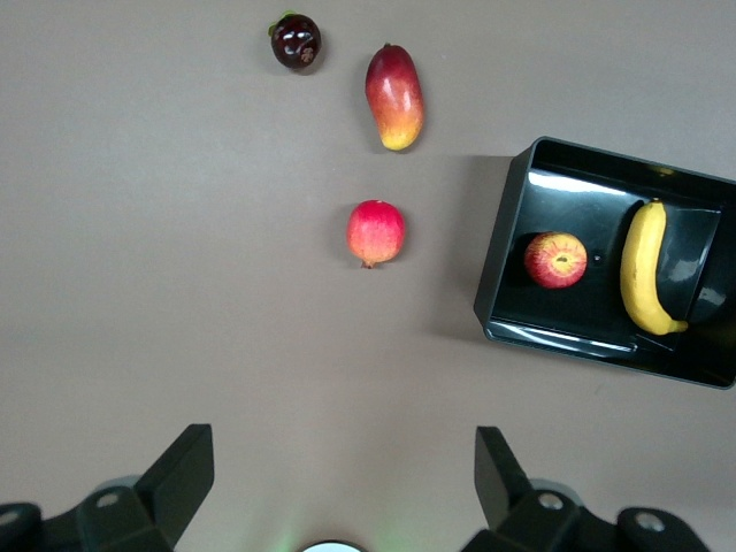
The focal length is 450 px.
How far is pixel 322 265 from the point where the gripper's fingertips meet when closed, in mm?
467

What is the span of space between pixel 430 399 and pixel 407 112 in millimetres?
398

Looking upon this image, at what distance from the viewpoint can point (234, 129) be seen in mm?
589

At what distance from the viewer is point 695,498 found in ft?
2.241

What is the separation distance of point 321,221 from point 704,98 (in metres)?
0.534

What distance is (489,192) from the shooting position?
0.605m

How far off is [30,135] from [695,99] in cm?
88.5

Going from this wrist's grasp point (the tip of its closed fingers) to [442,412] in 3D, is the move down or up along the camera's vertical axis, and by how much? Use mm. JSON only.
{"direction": "down", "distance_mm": 132}

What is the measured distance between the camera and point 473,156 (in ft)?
1.957

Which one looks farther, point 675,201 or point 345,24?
point 675,201

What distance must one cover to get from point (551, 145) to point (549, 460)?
1.512 ft

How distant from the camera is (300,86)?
1.903ft

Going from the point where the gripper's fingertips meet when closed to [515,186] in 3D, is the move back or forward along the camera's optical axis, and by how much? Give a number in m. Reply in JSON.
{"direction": "forward", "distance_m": 0.376}

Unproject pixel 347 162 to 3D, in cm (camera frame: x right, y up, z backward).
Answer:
(-3.2, 15.8, -59.6)

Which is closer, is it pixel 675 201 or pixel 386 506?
pixel 675 201

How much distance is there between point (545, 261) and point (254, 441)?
0.486 meters

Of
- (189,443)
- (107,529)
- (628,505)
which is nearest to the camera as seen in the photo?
(107,529)

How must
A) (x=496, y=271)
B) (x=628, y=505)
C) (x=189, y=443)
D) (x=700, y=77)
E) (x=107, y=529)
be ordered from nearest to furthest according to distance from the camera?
(x=107, y=529), (x=189, y=443), (x=496, y=271), (x=700, y=77), (x=628, y=505)

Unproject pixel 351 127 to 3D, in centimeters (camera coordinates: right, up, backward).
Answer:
(-2.7, 20.3, -58.9)

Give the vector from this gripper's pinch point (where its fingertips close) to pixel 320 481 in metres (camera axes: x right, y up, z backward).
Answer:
(-0.068, -0.243, -0.512)

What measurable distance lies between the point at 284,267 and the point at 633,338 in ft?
1.675

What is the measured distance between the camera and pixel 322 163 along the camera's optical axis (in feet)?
1.956

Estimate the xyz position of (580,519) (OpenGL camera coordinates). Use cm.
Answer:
(4.7, -5.4, -10.0)

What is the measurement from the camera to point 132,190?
602 millimetres

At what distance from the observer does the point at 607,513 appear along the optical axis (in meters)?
0.686

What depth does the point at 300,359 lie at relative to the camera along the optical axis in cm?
64.4

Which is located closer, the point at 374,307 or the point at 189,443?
the point at 189,443
